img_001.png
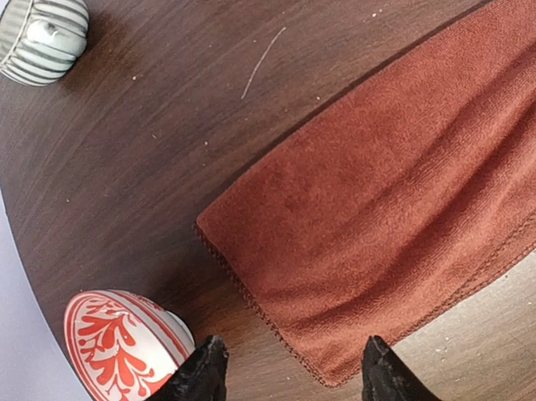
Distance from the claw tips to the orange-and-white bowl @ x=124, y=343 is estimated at 17.7 cm.
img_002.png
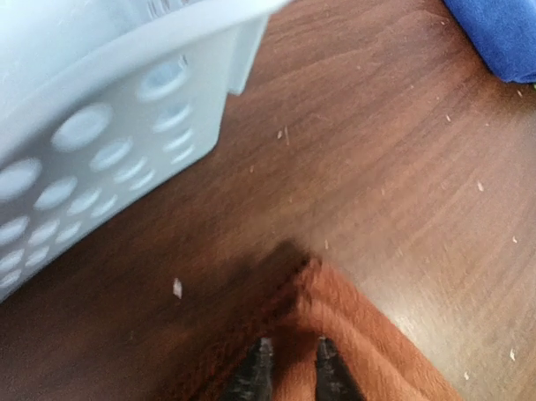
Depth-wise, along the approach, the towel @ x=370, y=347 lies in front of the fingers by 0.8 cm.
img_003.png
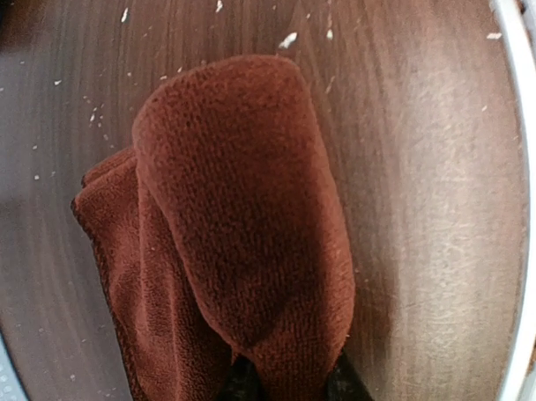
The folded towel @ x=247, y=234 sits 4.7 cm from the gripper's fingertips.
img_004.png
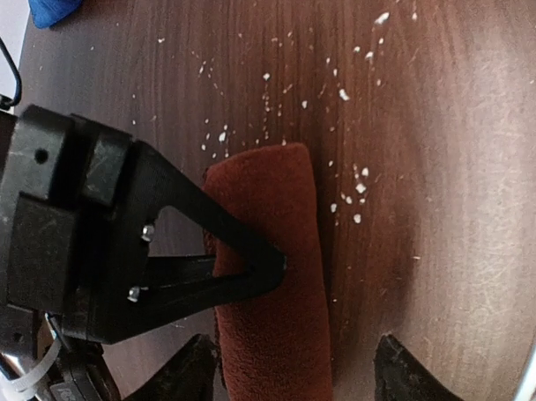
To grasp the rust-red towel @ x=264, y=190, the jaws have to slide left.
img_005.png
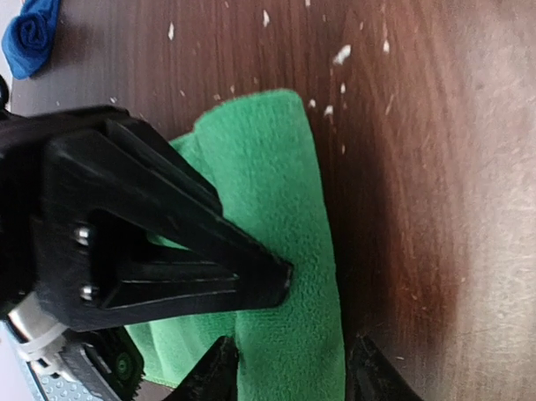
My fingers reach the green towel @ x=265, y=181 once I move 0.8 cm left, 5.7 cm up and 1.5 cm forward.
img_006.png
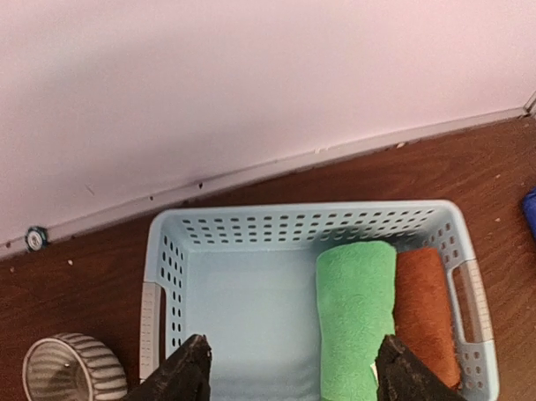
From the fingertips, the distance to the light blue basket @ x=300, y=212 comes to 17.9 cm.
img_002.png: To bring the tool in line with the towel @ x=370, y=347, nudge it right.
